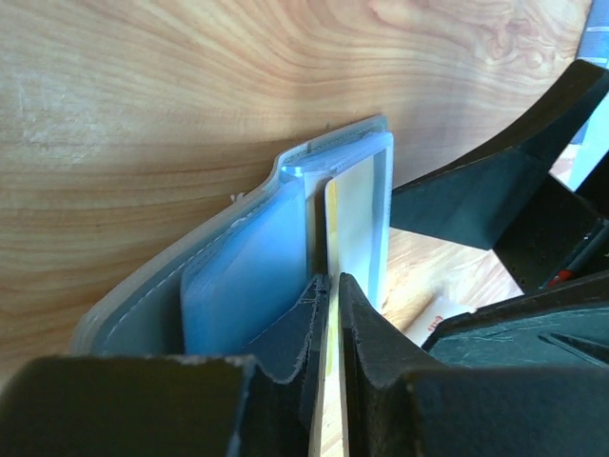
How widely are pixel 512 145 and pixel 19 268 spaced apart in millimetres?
183

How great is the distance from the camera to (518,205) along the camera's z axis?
0.20 metres

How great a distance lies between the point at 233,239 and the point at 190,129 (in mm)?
34

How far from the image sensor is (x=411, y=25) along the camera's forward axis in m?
0.18

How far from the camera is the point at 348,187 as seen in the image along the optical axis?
0.482ft

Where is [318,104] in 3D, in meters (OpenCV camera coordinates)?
(0.005, -0.046, 0.151)

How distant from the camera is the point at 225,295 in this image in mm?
103

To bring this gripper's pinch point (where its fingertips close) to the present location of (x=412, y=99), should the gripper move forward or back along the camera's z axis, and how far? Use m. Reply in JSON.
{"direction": "forward", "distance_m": 0.050}

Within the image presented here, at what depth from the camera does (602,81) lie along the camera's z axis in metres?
0.17

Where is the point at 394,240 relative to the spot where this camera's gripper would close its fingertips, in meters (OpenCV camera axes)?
(0.040, -0.012, 0.077)

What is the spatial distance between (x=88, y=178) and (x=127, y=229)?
17 millimetres

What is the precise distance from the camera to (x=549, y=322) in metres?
0.12

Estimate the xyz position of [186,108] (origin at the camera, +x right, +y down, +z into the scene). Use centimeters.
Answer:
(-3.2, -3.3, 11.5)

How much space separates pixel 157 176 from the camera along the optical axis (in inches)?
4.51

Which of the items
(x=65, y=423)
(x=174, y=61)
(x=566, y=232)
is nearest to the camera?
(x=65, y=423)

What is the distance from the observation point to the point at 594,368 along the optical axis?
0.03 meters

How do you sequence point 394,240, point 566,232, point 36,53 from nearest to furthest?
point 36,53
point 566,232
point 394,240

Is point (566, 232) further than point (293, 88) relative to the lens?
Yes

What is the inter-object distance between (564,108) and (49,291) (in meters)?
0.20

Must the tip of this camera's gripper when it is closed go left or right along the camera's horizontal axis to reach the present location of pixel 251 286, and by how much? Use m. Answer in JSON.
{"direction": "left", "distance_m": 0.025}

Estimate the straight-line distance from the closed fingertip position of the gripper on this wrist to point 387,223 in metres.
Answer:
0.05

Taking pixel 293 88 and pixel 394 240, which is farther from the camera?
pixel 394 240

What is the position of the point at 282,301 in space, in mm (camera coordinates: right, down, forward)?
(-7, 22, 127)

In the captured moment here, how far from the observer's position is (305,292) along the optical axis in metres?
0.12

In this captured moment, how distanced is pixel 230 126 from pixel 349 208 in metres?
0.05

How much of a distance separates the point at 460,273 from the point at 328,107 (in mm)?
225
